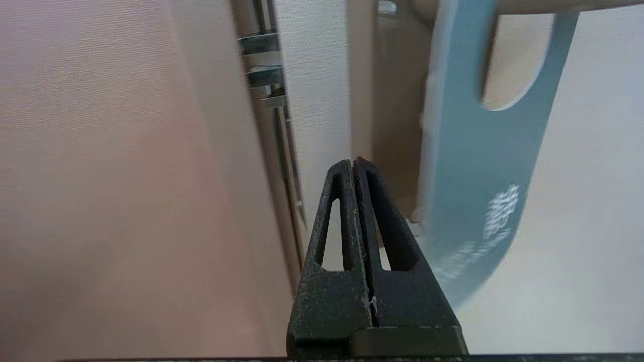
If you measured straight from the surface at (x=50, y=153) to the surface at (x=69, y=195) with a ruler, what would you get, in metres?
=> 0.032 metres.
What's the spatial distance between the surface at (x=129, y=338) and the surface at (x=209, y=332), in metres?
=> 0.073 metres.
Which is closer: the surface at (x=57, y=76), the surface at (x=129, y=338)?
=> The surface at (x=57, y=76).
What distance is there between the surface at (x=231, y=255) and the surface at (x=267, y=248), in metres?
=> 0.030 metres.
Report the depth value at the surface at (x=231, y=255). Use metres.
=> 0.273 metres.
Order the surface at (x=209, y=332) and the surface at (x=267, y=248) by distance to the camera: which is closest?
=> The surface at (x=267, y=248).
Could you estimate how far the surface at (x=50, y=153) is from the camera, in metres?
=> 0.199 metres.
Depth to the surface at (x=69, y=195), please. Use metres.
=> 0.217 metres.
